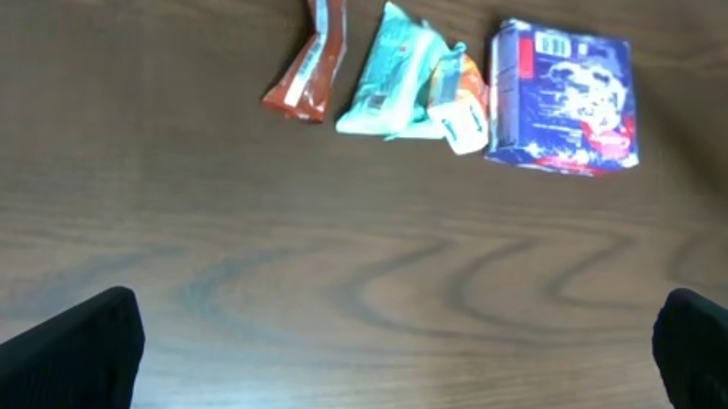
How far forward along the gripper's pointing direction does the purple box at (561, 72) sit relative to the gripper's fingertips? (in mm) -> 368 millimeters
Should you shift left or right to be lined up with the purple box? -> right
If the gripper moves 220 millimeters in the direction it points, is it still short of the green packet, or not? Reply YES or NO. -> YES
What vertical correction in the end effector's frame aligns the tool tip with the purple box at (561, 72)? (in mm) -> down: 88 millimeters
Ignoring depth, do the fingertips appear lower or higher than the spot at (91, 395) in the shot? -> higher
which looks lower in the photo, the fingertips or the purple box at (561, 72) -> the fingertips
